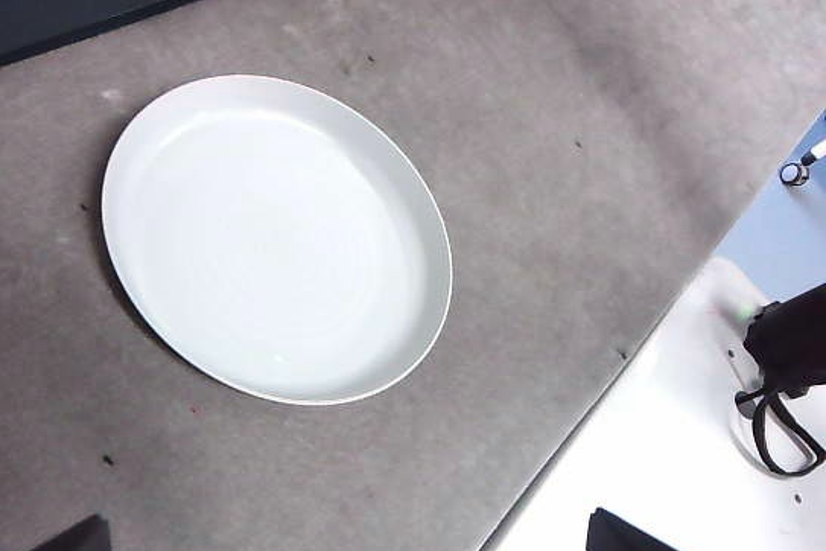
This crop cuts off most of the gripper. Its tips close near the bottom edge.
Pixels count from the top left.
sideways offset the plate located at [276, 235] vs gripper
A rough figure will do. 4 cm to the left
